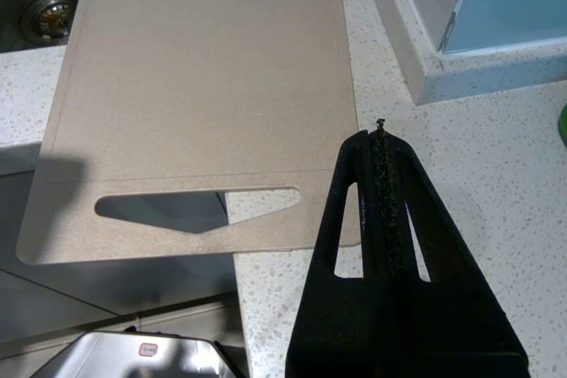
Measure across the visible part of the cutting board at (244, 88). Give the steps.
Actual size ~ 25.5 cm
Edges: (56, 90), (352, 88)
Apparent size = sqrt((352 - 56)**2 + (90 - 88)**2) = 296 px
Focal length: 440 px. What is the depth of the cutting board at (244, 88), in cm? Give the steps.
Distance = focal length * actual size / apparent size = 440 * 25.5 / 296 = 37.9 cm
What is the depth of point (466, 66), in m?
0.36
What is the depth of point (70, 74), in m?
0.38
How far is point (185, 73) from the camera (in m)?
0.38
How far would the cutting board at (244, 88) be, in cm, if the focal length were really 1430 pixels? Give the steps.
Distance = focal length * actual size / apparent size = 1430 * 25.5 / 296 = 123.2 cm
